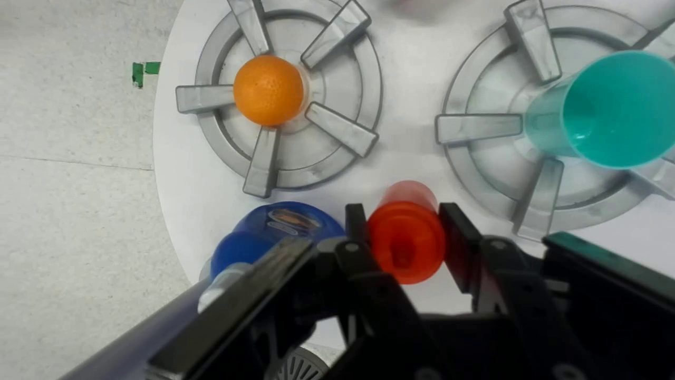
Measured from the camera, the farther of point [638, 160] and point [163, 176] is point [163, 176].
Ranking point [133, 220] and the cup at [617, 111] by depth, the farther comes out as point [133, 220].
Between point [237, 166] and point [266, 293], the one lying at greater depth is point [237, 166].
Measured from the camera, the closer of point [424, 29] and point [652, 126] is point [652, 126].
